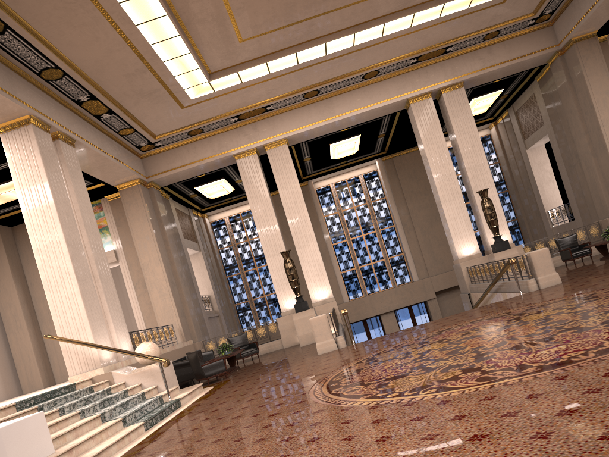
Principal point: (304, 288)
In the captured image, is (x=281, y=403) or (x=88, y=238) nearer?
(x=281, y=403)

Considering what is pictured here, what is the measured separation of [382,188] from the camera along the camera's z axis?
78.1ft

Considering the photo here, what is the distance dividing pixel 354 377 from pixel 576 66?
13.8 m

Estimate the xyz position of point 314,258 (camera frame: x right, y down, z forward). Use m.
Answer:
(0.33, -0.95, 16.59)

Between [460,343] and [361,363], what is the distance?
1.59 meters

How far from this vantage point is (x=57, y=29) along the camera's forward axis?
382 inches

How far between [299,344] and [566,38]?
12.1 metres

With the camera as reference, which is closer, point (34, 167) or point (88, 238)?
point (34, 167)

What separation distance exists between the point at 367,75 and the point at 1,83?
1012 centimetres

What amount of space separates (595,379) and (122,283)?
920 inches

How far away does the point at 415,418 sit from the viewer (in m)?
4.18

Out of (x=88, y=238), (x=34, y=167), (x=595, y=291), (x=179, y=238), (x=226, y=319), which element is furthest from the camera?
(x=226, y=319)

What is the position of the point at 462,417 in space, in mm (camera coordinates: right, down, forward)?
(1153, 940, 3826)

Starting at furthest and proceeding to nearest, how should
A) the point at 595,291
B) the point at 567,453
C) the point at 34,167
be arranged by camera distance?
the point at 34,167 > the point at 595,291 > the point at 567,453

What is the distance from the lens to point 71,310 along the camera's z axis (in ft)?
34.2

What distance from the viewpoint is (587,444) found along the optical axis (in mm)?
2726

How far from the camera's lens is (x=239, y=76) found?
44.9ft

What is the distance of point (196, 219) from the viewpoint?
2252cm

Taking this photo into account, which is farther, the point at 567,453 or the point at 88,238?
the point at 88,238

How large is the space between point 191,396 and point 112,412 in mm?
2177

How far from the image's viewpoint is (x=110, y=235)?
1709 centimetres

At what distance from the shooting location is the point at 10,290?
1649 cm

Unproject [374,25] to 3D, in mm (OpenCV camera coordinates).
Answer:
(1755, -6610, 13157)
